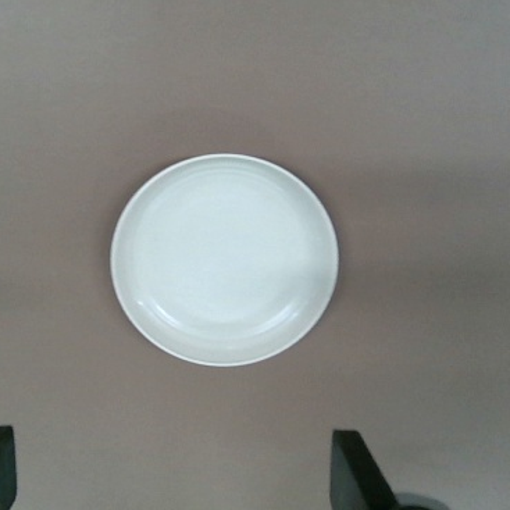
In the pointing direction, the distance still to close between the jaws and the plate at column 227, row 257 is thirty-three centimetres.
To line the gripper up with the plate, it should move three centimetres right and one centimetre up.
